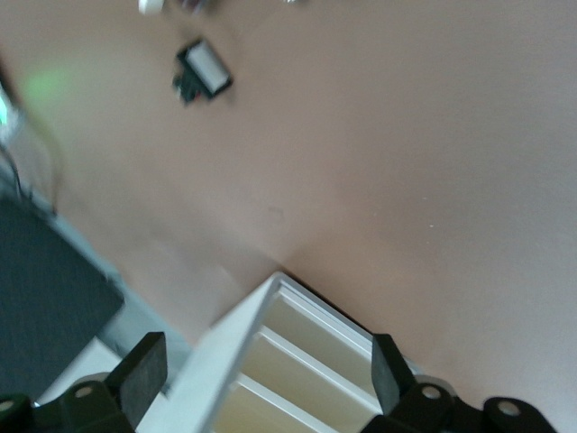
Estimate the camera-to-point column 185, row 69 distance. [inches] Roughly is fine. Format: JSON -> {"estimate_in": 13}
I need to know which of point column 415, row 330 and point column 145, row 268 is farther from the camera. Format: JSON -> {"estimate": "point column 145, row 268"}
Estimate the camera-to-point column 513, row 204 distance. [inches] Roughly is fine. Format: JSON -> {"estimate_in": 12}
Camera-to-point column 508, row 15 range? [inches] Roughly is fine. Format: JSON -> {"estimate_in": 9}
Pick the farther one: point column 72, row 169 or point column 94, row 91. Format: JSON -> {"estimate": "point column 72, row 169"}
